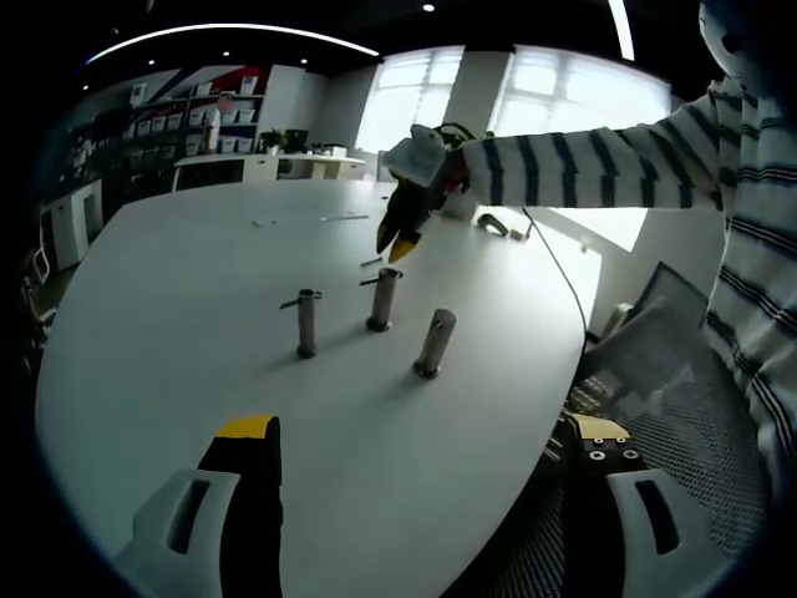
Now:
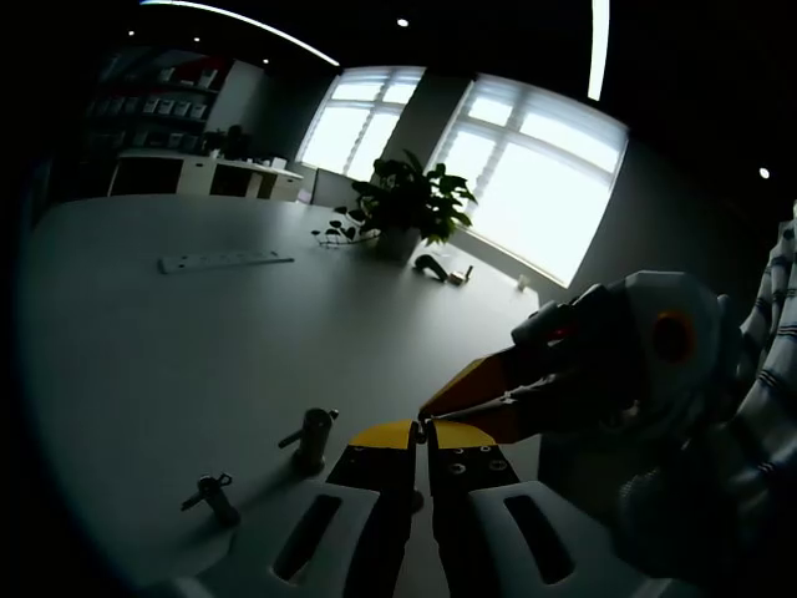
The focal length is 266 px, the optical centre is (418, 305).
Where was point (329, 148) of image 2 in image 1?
[386, 132]
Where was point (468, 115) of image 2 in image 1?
[515, 87]
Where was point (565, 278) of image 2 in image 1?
[629, 242]
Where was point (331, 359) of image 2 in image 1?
[402, 272]
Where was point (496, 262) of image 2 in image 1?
[557, 224]
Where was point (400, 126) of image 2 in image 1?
[451, 105]
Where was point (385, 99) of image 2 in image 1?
[431, 80]
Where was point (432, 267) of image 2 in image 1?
[494, 224]
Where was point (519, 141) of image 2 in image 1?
[568, 108]
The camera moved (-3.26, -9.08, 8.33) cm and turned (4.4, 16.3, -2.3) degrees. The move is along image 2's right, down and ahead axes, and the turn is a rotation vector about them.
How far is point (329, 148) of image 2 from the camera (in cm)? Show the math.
Match in image 1: (386, 132)
Lens distortion: too large to triangulate
Depth: about 310.1 cm
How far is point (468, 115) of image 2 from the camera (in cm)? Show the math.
Match in image 1: (515, 87)
Lens distortion: too large to triangulate
Depth: about 224.3 cm
